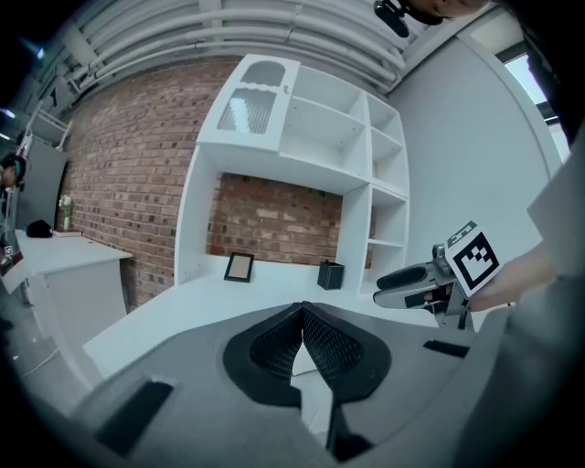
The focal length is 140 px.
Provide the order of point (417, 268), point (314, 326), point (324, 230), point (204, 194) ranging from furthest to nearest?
1. point (324, 230)
2. point (204, 194)
3. point (417, 268)
4. point (314, 326)

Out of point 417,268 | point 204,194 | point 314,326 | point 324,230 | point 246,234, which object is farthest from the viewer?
point 324,230

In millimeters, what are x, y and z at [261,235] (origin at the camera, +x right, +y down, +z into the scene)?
(-185, 11, 729)

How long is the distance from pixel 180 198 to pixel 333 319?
0.892 m

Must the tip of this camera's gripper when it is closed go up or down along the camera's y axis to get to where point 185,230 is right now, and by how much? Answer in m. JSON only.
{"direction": "up", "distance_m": 0.062}

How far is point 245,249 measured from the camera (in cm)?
71.0

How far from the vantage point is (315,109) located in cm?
50.4

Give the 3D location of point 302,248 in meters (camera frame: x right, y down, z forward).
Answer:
(0.033, 0.085, 0.778)

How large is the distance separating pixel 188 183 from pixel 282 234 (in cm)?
50.2

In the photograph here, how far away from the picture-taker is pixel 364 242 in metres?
0.540

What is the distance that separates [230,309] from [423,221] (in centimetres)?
118.8

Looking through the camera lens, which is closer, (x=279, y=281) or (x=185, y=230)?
(x=185, y=230)

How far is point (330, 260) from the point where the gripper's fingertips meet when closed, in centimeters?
74.6

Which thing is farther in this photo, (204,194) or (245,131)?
(204,194)

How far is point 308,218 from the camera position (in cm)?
78.5

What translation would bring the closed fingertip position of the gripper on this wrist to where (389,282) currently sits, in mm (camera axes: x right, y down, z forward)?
(170, 41, 117)

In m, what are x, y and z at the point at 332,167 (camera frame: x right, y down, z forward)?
(0.137, -0.251, 0.492)

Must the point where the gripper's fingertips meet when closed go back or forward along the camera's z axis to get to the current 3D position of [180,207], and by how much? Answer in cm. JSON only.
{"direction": "forward", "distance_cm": 26.3}

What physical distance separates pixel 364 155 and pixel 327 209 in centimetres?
35.9

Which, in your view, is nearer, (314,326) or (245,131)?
(314,326)

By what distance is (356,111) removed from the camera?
61.0 cm

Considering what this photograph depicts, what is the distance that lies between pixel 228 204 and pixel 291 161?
419 mm

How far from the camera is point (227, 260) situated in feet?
2.028

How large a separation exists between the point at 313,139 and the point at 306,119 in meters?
0.152

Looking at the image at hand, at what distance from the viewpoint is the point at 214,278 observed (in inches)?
20.37

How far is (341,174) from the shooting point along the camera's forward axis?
51.5 cm

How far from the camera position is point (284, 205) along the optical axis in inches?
29.70
